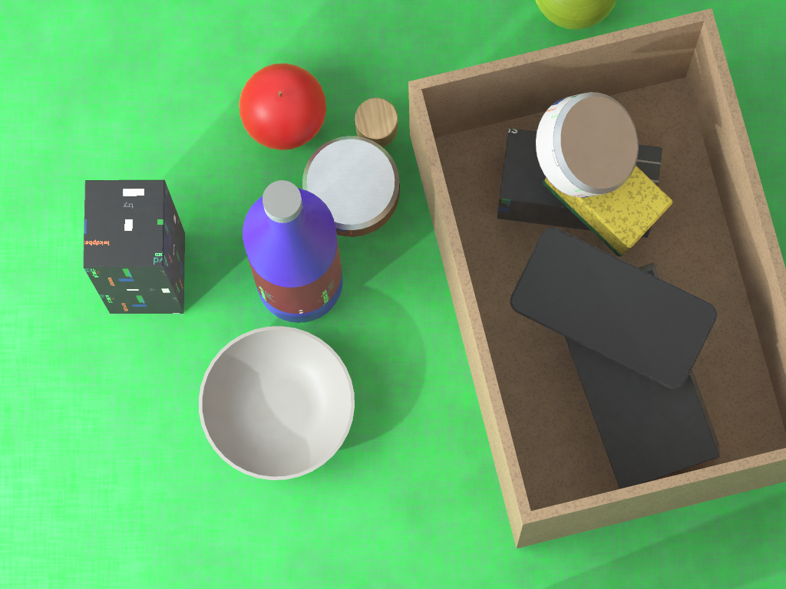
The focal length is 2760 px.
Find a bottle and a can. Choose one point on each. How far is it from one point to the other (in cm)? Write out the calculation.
Bottle: pixel (293, 252), depth ≈ 220.9 cm
Can: pixel (586, 145), depth ≈ 227.2 cm
Offset in the image plane ≈ 25.5 cm
Depth offset = 227.2 - 220.9 = 6.3 cm
Straight-line distance = √(offset in the image plane² + depth offset²) = √(25.5² + 6.3²) = 26.3 cm
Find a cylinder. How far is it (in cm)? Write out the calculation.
Location: (377, 121)
Opposite edges: (356, 111), (397, 129)
Size in pixels = √((397 - 356)² + (129 - 111)²) = 45 px
Actual size ≈ 4.0 cm
Distance = focal length × actual size / size in pixels = 2760 × 4.0 / 45 = 245.3 cm
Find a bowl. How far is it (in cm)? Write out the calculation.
Location: (276, 403)
Opposite edges: (199, 403), (354, 403)
Size in pixels = 354 - 199 = 155 px
Actual size ≈ 13.3 cm
Distance = focal length × actual size / size in pixels = 2760 × 13.3 / 155 = 236.8 cm
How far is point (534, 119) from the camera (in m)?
2.45
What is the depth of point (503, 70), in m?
2.29
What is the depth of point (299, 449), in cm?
238.9
